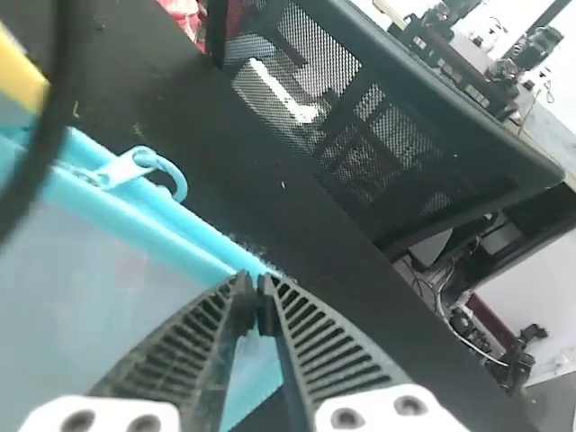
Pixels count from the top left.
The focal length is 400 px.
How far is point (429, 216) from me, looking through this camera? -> around 19.7 inches
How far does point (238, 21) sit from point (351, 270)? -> around 12.9 inches
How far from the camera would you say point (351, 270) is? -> around 16.8 inches
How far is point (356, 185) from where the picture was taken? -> around 20.5 inches
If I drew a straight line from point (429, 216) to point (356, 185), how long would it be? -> around 3.8 inches
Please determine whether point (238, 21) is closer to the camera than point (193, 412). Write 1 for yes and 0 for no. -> 0
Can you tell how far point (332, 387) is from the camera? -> around 3.3 inches
